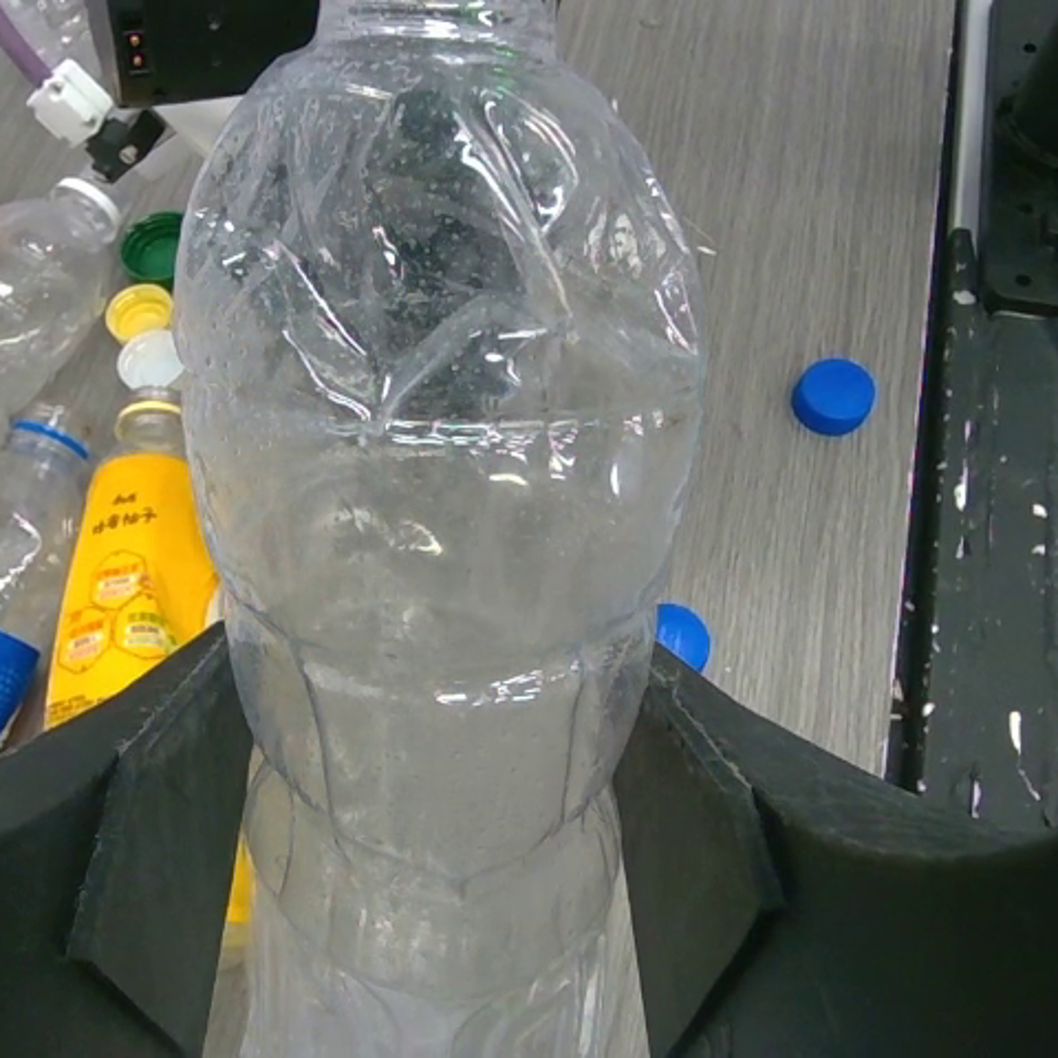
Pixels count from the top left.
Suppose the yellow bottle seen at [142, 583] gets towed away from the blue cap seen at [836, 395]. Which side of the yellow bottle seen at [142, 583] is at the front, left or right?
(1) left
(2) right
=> 1
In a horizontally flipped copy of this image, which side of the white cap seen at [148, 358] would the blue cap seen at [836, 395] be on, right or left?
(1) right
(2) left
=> 2
